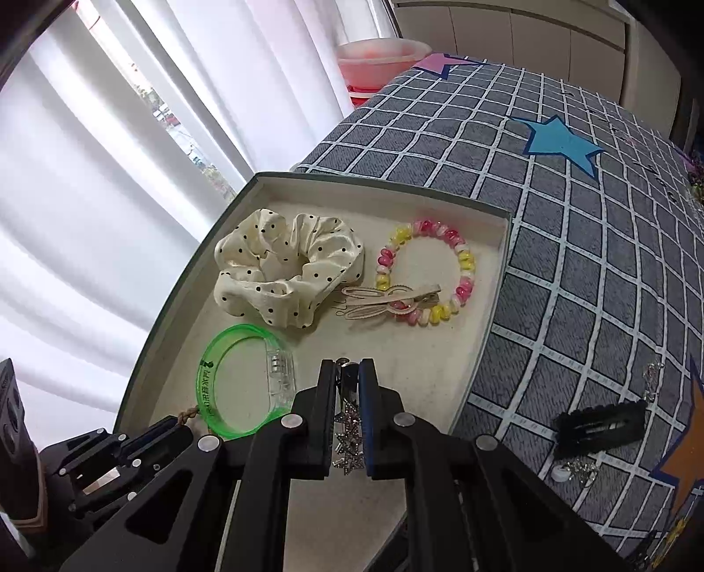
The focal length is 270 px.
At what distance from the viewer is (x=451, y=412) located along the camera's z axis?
0.127 metres

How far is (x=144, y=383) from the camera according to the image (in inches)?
6.77

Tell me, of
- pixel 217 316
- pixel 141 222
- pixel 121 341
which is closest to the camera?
pixel 217 316

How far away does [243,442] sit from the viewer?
0.226 ft

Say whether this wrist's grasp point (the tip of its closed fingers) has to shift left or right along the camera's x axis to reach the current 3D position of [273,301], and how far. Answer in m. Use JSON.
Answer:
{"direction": "left", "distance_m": 0.038}

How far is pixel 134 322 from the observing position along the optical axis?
455mm

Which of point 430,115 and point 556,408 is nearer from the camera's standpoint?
point 556,408

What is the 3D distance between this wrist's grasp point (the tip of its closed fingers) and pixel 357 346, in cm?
3.0

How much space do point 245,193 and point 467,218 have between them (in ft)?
0.595

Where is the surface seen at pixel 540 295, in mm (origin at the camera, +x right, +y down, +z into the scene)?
(123, -3, 138)

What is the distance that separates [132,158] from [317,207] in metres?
0.436

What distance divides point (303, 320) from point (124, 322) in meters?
0.523

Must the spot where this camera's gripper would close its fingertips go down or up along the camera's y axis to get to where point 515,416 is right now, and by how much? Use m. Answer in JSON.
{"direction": "down", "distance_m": 0.027}

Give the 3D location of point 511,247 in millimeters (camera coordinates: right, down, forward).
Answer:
(114, -37, 158)

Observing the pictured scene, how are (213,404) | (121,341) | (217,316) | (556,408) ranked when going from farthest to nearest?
(121,341), (217,316), (213,404), (556,408)

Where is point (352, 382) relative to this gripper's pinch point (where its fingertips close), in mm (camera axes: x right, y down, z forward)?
(3, 1, -8)

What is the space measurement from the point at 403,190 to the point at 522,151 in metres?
0.154

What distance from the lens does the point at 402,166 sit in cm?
21.7

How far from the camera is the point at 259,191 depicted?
0.224m

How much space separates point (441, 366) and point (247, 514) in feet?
0.404

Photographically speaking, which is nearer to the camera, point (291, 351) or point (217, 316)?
point (291, 351)

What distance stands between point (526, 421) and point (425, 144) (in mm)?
247

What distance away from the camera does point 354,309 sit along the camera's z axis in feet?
0.541

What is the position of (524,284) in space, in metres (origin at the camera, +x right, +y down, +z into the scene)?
(0.114, -0.011, 0.145)

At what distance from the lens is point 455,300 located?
147 millimetres

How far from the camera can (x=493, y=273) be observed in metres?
0.147

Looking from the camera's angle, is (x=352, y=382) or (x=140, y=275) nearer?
(x=352, y=382)
